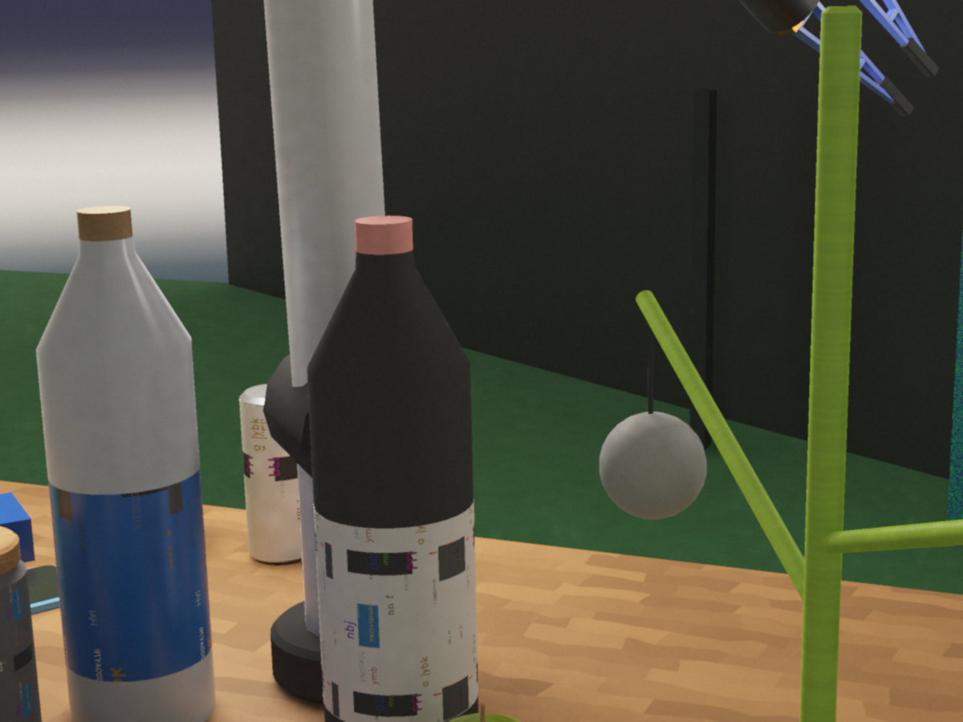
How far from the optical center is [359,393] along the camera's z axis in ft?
2.531

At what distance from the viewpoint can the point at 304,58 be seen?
85.6 centimetres

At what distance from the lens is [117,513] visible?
854mm

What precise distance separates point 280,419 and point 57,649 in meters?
0.248

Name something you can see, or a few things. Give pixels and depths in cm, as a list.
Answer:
- ball (652, 465): 65.4 cm

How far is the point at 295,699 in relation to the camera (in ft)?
3.084

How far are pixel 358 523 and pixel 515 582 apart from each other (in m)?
0.353

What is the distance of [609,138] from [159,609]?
3440 mm

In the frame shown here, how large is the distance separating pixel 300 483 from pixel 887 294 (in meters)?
2.811

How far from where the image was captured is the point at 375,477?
0.781 meters

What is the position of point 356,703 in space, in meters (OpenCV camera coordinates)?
(-0.068, 0.186, 0.816)

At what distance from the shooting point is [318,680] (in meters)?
0.926

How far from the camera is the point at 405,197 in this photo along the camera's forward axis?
16.427 ft

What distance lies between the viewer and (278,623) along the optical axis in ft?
3.178

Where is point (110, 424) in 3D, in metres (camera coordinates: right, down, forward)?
(-0.208, 0.036, 0.842)

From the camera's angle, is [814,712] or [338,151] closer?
[814,712]

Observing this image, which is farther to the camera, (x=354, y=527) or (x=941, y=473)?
(x=941, y=473)
